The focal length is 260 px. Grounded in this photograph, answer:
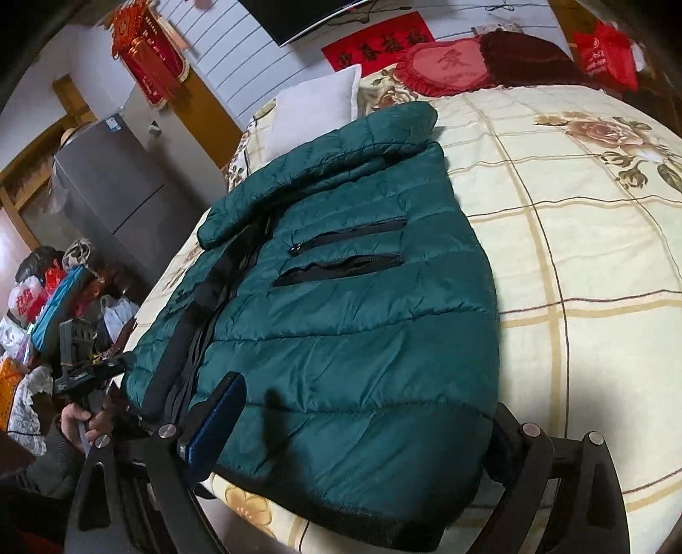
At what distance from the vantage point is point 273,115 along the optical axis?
0.924 metres

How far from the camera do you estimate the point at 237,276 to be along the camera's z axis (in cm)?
25.6

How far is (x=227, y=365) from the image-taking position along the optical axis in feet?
0.529

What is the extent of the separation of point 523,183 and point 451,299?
16.2 cm

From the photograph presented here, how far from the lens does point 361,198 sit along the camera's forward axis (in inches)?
9.59

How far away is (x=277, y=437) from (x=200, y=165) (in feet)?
6.244

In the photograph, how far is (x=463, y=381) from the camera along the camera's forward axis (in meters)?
0.079

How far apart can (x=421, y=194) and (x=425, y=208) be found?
0.024 metres

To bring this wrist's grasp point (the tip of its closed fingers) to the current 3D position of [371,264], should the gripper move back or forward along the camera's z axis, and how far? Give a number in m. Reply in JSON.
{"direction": "forward", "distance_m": 0.035}

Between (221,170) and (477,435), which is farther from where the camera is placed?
(221,170)

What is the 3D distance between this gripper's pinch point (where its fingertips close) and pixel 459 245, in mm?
93

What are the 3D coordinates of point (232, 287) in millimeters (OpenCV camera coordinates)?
(-109, -16, 245)

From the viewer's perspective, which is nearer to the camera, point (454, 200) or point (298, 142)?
point (454, 200)

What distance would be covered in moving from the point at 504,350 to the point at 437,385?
51mm

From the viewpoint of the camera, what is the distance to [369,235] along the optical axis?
193 millimetres

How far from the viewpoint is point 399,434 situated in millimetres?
75

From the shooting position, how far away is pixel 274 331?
0.159 m

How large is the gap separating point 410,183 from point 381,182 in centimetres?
4.2

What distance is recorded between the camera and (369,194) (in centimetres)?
24.2

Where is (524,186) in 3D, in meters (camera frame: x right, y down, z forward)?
(0.155, -0.100, 0.169)

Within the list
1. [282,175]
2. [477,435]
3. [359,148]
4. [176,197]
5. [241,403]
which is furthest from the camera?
[176,197]

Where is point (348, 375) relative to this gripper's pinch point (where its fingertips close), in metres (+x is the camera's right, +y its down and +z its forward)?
(0.001, -0.007, -0.024)

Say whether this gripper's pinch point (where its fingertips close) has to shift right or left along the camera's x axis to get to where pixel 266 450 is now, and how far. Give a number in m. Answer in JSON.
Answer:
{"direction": "left", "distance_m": 0.034}

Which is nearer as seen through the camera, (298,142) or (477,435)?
(477,435)

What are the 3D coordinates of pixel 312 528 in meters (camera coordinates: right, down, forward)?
(-0.014, 0.106, 0.090)

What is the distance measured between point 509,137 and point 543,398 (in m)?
0.315

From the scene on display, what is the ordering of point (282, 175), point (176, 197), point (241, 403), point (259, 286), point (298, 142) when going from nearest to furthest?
point (241, 403)
point (259, 286)
point (282, 175)
point (298, 142)
point (176, 197)
